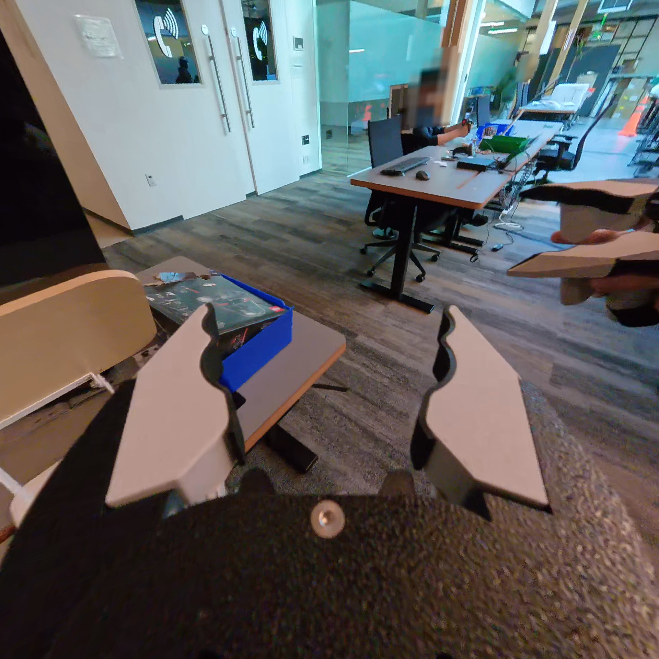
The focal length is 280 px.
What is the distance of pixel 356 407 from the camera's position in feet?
4.50

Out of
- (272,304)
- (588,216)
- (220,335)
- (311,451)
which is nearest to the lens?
(588,216)

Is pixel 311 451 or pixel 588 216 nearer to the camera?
pixel 588 216

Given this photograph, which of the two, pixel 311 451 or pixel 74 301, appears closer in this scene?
pixel 74 301

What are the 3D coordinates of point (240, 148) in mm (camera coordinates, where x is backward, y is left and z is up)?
(-3435, 1111, 2245)

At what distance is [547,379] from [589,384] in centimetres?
19.3

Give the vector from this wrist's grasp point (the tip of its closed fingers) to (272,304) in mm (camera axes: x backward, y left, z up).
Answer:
(-486, 133, 44)

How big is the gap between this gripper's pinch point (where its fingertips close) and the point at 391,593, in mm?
124

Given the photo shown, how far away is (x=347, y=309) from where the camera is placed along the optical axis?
1949mm

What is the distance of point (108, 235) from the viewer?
2967mm

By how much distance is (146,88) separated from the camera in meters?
2.53

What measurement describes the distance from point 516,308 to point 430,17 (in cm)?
532.0

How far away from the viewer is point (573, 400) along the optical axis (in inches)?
54.35

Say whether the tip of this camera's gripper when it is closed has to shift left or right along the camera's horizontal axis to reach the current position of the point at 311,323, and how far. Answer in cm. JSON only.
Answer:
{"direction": "left", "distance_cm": 4.7}

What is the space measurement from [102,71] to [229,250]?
168.6 centimetres

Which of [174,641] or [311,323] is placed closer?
[174,641]

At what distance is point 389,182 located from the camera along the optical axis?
157.4 cm

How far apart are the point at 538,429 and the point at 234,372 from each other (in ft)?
1.74

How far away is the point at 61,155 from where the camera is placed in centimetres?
288.2

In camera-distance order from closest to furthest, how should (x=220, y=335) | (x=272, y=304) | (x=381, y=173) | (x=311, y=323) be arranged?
(x=220, y=335)
(x=272, y=304)
(x=311, y=323)
(x=381, y=173)

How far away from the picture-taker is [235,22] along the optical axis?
2.87 meters

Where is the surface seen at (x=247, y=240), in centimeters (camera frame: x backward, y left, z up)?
(-281.1, 82.9, 90.9)

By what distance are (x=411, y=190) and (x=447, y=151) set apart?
40.93 inches

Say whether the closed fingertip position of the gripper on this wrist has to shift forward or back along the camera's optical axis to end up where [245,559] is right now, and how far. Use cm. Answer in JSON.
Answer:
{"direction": "back", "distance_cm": 10.8}

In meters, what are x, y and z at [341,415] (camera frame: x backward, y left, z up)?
(-1.338, -0.059, -0.416)

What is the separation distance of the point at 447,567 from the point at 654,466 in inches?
70.56

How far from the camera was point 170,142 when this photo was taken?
2.84 meters
